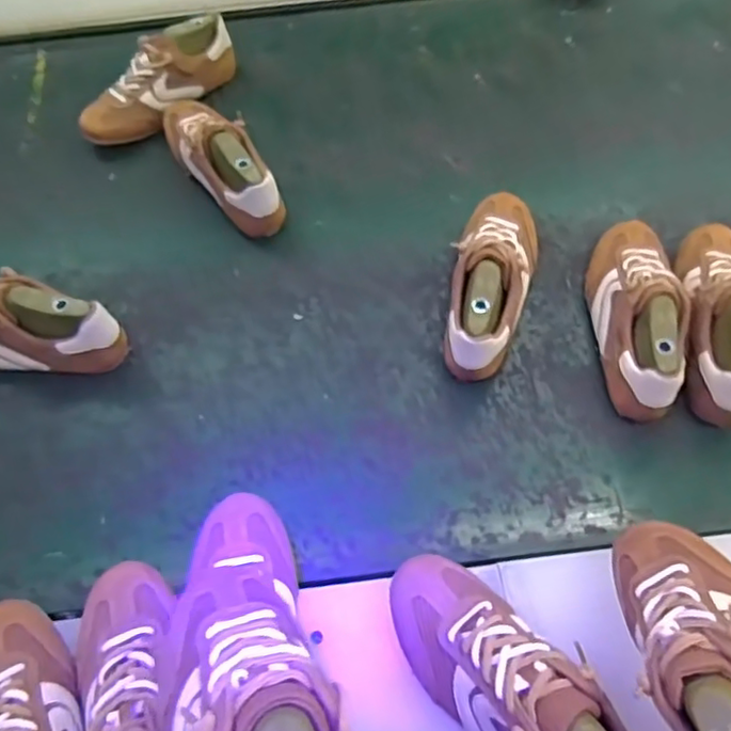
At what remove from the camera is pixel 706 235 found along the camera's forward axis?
2.400 ft

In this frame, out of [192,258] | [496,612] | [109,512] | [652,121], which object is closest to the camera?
[496,612]

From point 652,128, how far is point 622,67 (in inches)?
4.82

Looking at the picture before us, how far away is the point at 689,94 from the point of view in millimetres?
901

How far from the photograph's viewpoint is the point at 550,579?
518 mm

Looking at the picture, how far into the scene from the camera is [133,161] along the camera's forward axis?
88.5cm

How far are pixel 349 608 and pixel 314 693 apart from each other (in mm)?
239

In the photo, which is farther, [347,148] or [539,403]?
[347,148]

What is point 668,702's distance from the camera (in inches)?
14.07

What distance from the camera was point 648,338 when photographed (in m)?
0.614

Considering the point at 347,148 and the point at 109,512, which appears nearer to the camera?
the point at 109,512

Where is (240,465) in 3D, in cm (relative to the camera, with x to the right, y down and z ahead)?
(-12.2, 9.8, 63.7)

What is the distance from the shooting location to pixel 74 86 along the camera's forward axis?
96.5cm

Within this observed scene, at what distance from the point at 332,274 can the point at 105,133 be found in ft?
1.207

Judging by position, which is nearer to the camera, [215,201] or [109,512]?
[109,512]

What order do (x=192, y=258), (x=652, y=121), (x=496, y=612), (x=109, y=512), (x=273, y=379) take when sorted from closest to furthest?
(x=496, y=612), (x=109, y=512), (x=273, y=379), (x=192, y=258), (x=652, y=121)

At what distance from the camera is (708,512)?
59.7 cm

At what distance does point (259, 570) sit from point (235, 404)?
9.29 inches

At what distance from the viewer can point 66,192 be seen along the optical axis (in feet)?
2.844

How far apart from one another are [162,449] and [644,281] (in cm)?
50.2

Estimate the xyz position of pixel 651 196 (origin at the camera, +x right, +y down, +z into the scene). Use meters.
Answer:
(0.347, -0.203, 0.808)

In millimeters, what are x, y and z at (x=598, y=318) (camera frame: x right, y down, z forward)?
(247, -49, 698)

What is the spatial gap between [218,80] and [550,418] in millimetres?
654
